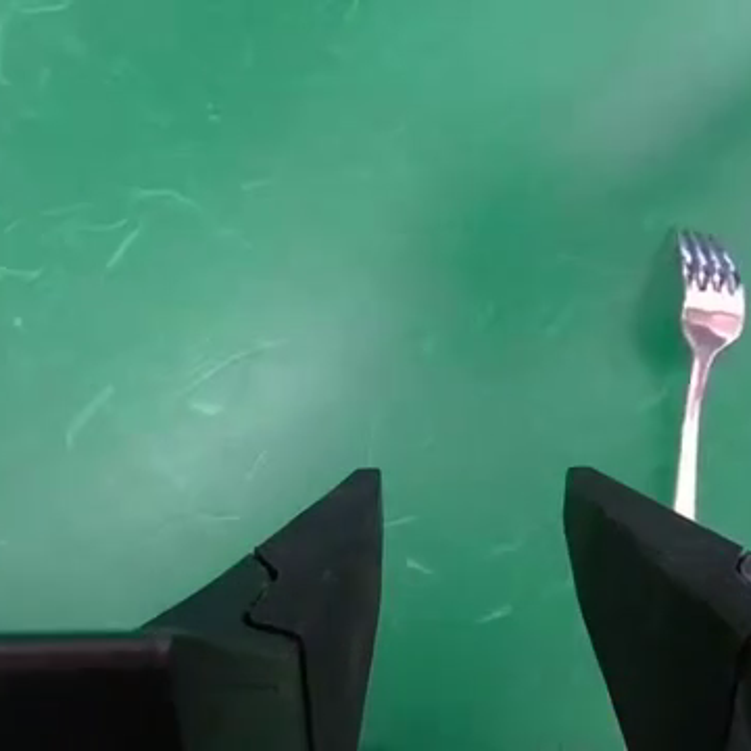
| the fork sideways correction | 5 in right |
| the fork distance along gripper axis | 7 in |
